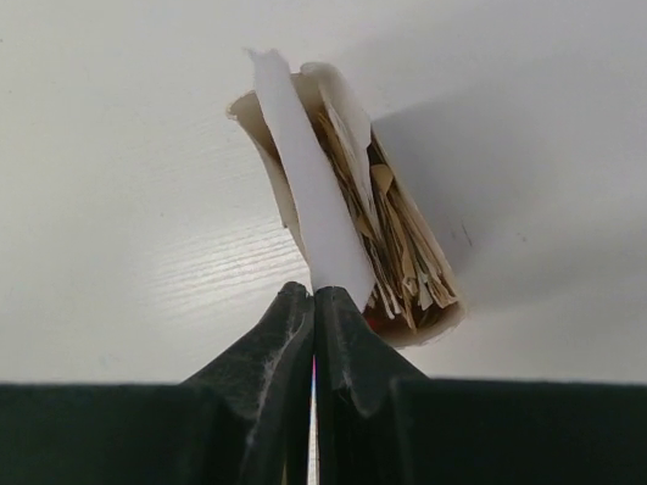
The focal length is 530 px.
How far off is the spot at pixel 535,71 from whoever took this picture? Round it. Answer: Around 14 in.
Which is the more faraway one, the spot at pixel 464,94 or the spot at pixel 78,250? Answer: The spot at pixel 78,250.
Would the spot at pixel 66,208 be farther from the viewpoint than the spot at pixel 535,163? Answer yes or no. Answer: Yes.
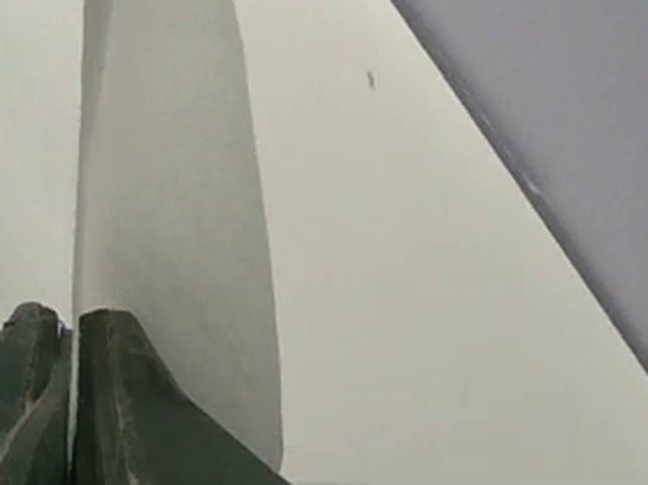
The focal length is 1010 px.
How far off is the spot at pixel 493,75 from whoever took this picture? Round it. Answer: Around 32 in.
Which is the more faraway one, the spot at pixel 26,117 or the spot at pixel 326,186? Answer: The spot at pixel 326,186.
Would the spot at pixel 428,254 be farther from the viewpoint than the spot at pixel 312,451? Answer yes or no. Answer: Yes.
